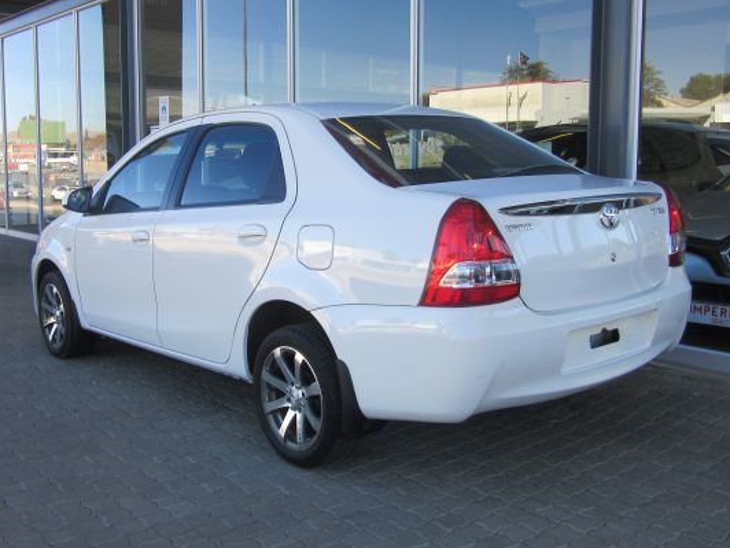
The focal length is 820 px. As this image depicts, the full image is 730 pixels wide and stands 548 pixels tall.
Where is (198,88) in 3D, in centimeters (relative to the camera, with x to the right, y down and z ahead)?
(-199, -221, 965)

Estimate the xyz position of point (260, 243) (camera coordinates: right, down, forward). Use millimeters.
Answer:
(-502, -145, 3879)

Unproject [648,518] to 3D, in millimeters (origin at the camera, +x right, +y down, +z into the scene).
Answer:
(1132, 976, 3338)

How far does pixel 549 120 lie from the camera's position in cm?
678

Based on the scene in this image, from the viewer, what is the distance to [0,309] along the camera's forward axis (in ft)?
27.1

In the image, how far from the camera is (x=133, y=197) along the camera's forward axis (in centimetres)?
500

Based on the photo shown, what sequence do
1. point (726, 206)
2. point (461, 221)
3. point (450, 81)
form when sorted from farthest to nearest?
point (450, 81) > point (726, 206) > point (461, 221)

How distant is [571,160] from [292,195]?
3.28m

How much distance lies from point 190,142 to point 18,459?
1936 mm

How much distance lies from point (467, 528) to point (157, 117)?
800cm

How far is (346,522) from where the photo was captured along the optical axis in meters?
3.33

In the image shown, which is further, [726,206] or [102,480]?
[726,206]

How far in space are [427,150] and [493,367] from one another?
125cm

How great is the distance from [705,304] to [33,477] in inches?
173

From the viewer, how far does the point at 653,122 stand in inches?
240

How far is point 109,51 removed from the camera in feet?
35.6

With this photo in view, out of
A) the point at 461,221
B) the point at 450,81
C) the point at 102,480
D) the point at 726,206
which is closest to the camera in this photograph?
the point at 461,221

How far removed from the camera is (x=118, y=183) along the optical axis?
5.23 metres

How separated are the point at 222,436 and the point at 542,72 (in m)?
4.51

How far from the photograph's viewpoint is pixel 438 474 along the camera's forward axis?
3.80 m

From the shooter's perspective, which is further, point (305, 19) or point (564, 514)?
point (305, 19)

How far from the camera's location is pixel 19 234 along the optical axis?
12.9 metres

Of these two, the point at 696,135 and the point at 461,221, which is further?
the point at 696,135
